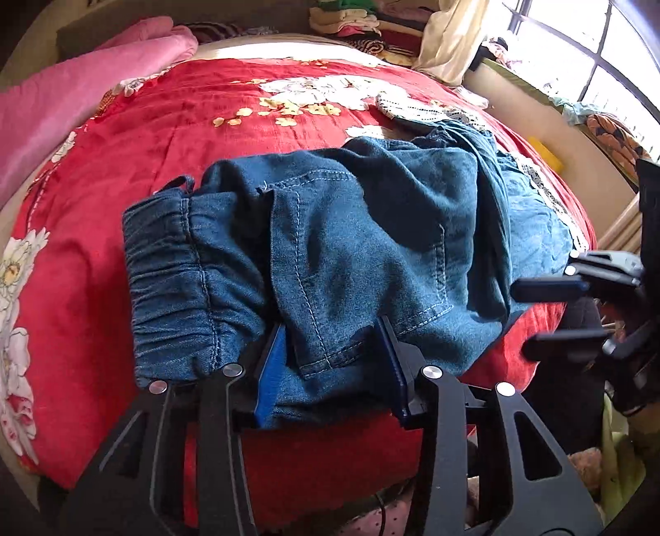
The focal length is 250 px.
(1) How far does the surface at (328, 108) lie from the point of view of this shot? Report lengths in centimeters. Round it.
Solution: Looks like 27cm.
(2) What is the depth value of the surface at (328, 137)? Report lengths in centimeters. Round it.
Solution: It's about 23cm away.
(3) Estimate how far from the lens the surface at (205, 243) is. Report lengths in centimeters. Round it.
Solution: Somewhere near 10cm.
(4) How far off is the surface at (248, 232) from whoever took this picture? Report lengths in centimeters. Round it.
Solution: Somewhere near 11cm.
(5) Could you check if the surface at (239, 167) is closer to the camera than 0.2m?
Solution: yes
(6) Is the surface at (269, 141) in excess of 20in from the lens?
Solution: no
